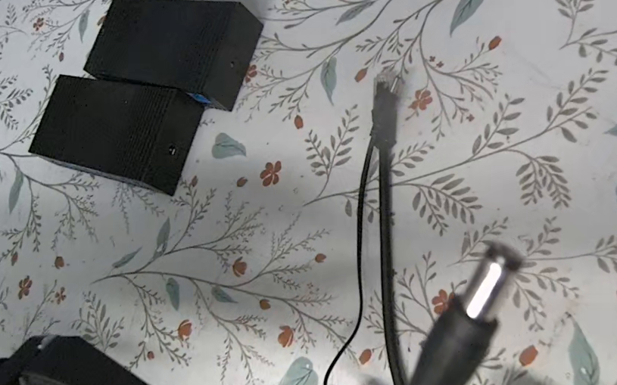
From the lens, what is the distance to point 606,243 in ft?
0.74

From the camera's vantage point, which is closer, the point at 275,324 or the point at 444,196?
the point at 444,196

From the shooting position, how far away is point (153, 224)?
38.4 cm

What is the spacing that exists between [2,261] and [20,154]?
0.09 m

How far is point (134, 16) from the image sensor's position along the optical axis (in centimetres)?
42.5

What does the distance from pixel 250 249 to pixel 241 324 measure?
4.4 cm

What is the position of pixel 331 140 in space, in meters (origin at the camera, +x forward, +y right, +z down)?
(0.325, 0.016, -0.030)

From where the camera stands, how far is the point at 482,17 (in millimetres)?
297

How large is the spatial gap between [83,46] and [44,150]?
115 millimetres

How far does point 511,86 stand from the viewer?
0.900ft

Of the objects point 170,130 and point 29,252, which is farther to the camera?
point 29,252

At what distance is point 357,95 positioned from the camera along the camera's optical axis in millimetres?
326

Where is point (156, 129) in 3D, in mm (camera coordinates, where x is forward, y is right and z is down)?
(373, -103, -40)

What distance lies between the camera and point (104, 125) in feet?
1.32

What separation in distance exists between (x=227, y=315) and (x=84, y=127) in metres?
0.19

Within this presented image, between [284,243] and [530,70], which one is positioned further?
[284,243]

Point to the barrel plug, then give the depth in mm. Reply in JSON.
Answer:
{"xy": [462, 314], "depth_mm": 68}

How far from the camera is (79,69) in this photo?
49.3 centimetres
